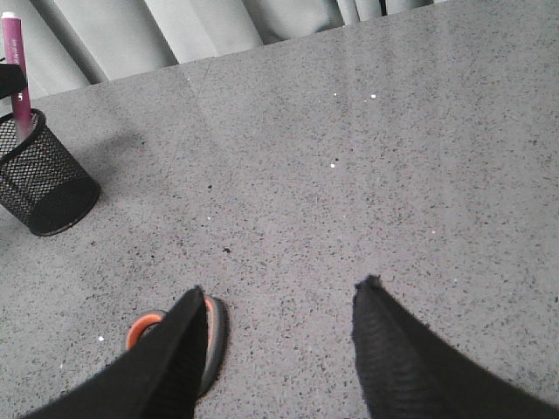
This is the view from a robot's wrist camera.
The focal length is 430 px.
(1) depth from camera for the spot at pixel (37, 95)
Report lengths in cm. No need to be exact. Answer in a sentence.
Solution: Along the camera's viewing axis, the spot at pixel (37, 95) is 70 cm out.
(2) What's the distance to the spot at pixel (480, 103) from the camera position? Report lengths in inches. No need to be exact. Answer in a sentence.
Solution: The distance from the camera to the spot at pixel (480, 103) is 15 in.
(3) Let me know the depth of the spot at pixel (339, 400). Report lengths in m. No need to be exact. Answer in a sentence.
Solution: The z-distance from the camera to the spot at pixel (339, 400) is 0.25 m.
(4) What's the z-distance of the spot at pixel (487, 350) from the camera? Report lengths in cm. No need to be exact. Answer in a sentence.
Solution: In this image, the depth of the spot at pixel (487, 350) is roughly 24 cm.
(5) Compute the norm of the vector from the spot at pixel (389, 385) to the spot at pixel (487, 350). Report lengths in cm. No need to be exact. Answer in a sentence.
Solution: The segment joining the spot at pixel (389, 385) and the spot at pixel (487, 350) has a length of 19 cm.
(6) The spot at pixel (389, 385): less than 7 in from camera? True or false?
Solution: True
